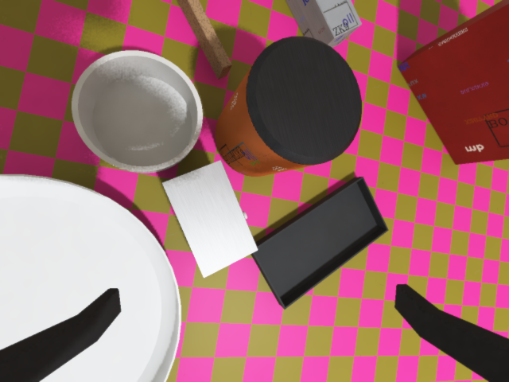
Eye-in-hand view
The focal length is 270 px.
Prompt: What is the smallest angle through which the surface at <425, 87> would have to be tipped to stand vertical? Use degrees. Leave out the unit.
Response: 0

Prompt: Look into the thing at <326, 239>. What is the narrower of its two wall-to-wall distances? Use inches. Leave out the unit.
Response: 2.4

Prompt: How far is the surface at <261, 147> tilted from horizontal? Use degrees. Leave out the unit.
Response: 90

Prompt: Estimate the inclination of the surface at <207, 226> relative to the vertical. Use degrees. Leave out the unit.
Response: 90

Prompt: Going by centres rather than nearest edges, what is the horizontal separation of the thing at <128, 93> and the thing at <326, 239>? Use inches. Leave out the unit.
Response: 7.7

